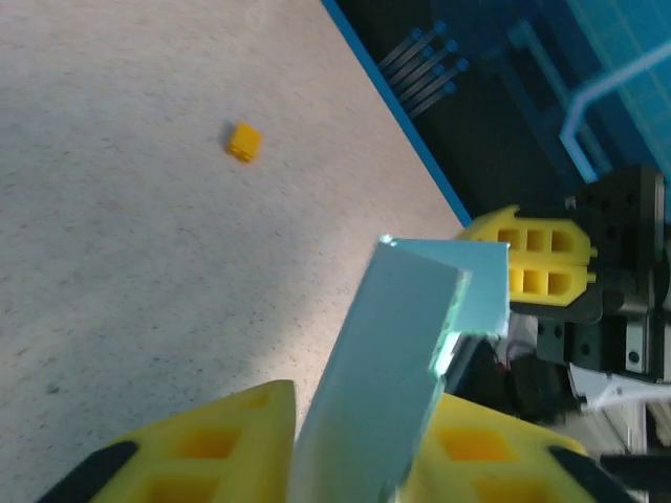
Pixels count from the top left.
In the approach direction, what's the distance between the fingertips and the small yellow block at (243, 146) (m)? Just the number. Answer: 0.397
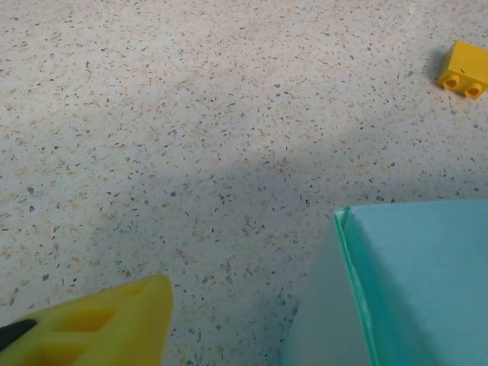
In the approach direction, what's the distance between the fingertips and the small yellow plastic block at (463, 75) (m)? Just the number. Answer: 0.161
